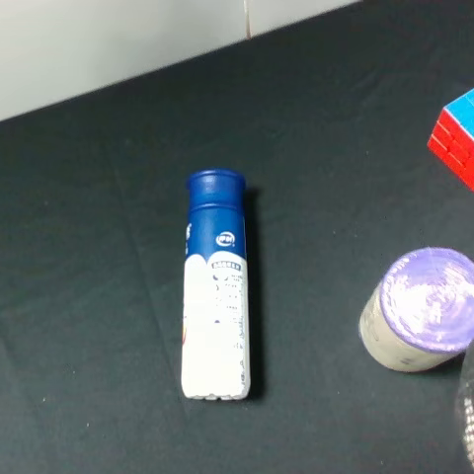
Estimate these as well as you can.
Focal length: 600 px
I need the bottle at (214,360) at the puzzle cube at (467,138). Do I move it left or right in the picture?
(A) left
(B) right
(B) right
From the camera's view, to reach the bottle at (214,360), which way must the purple-topped canister at (434,300) travel horizontally?
(A) left
(B) right
(A) left
quick one: in the image, would the puzzle cube at (467,138) go down or up to get to the purple-topped canister at (434,300)?
(A) down
(B) up
(A) down
Taking the blue cap at (214,188) as the fixed target, in which direction, right or left, must the purple-topped canister at (434,300) travel within the frame?
(A) left
(B) right
(A) left
From what you can see on screen, is the blue cap at (214,188) up or down from the bottle at (214,360)?
(A) up
(B) down
(A) up
Does the bottle at (214,360) measure more than 0.9 inches in width?
(A) Yes
(B) No
(A) Yes
